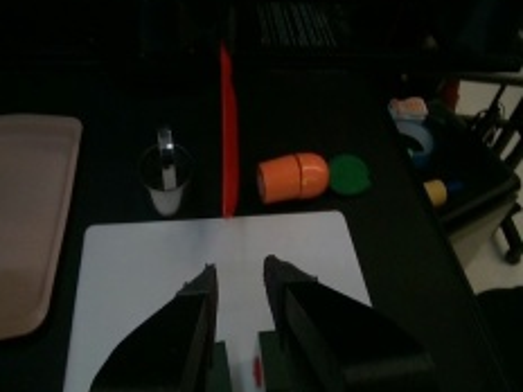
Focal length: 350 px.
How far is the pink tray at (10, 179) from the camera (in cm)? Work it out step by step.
Real size ≈ 22.4 cm
Opposite edges: (13, 116), (13, 336)
Apparent size = 336 - 116 = 220 px
Depth = focal length · real size / apparent size = 350 · 22.4 / 220 = 35.6 cm
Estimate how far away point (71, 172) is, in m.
0.38
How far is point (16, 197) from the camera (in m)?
0.37
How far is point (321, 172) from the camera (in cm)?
37.0
